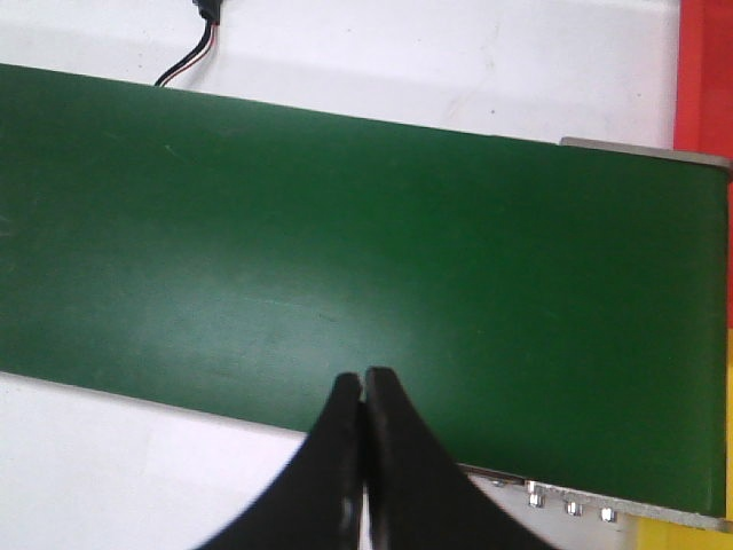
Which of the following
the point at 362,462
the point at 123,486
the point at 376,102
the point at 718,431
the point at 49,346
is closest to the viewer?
the point at 362,462

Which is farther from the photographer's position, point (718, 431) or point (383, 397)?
point (718, 431)

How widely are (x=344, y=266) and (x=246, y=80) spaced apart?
0.18 m

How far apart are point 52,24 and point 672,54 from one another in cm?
41.1

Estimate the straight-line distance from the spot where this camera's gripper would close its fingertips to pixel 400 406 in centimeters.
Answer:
2.2

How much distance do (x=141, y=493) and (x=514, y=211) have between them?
0.769ft

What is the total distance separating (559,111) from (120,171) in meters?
0.26

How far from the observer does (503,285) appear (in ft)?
0.81

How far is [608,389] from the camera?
231mm

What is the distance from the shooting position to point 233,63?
37.3cm

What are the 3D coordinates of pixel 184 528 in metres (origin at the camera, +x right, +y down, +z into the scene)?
(-0.090, 0.134, 0.287)

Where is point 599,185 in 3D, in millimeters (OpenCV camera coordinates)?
(108, -35, 258)

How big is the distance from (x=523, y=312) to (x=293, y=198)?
0.12 meters

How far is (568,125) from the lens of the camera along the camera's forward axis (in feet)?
1.14

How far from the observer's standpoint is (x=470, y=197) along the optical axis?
259 mm

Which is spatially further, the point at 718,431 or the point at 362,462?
the point at 718,431

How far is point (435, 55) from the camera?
1.208 ft

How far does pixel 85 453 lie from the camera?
30.0 centimetres

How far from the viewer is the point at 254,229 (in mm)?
259

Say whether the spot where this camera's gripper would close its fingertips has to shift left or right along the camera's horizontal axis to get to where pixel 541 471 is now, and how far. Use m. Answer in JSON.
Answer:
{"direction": "right", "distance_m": 0.067}

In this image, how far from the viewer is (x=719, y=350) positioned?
9.28 inches

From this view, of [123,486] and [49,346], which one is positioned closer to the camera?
[49,346]

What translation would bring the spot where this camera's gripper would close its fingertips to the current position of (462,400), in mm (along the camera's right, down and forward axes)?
(38, 25, 116)

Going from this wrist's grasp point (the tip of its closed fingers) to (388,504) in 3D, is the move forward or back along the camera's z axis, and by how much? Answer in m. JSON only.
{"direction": "back", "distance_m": 0.046}

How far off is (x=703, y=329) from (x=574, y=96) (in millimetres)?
175

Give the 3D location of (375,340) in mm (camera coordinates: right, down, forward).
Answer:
(5, 34, 241)

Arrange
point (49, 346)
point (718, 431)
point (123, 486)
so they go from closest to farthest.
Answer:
point (718, 431) → point (49, 346) → point (123, 486)
